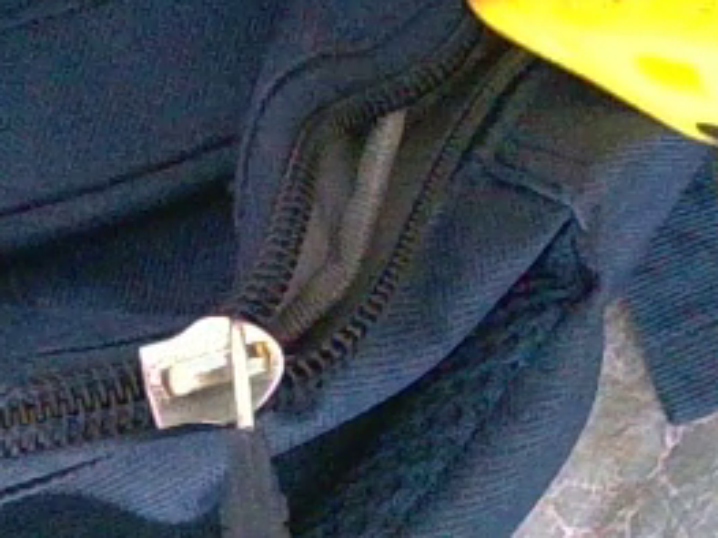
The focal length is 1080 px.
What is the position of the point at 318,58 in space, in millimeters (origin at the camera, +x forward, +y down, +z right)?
(143, -28, -6)

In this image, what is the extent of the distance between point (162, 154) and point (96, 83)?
0.048ft

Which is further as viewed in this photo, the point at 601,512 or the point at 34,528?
the point at 601,512

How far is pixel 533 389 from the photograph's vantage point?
0.159 m

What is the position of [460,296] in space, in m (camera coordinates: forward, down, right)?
(0.147, 0.004, 0.013)

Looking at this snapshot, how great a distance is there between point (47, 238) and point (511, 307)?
0.231 ft

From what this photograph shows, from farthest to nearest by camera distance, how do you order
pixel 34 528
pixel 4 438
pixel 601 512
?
pixel 601 512 > pixel 34 528 > pixel 4 438

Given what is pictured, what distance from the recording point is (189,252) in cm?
16.3

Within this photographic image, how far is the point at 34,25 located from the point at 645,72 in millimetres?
88

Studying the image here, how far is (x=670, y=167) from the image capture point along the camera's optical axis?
0.161 metres

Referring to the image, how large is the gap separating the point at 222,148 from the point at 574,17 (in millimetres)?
58

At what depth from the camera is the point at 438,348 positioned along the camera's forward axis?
14.8cm

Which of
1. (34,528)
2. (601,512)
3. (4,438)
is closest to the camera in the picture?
(4,438)

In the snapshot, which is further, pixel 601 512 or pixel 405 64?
pixel 601 512

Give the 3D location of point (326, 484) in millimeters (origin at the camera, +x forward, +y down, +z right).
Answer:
(158, 31, -5)

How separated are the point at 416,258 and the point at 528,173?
20 millimetres

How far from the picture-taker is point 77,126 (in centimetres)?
16.0

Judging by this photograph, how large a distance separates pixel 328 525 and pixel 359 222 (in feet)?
0.143

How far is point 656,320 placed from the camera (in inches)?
7.94

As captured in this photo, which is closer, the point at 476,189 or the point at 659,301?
the point at 476,189

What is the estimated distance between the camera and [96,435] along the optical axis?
134 millimetres

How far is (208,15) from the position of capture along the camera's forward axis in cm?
16.3

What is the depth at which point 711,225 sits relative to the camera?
0.675 feet
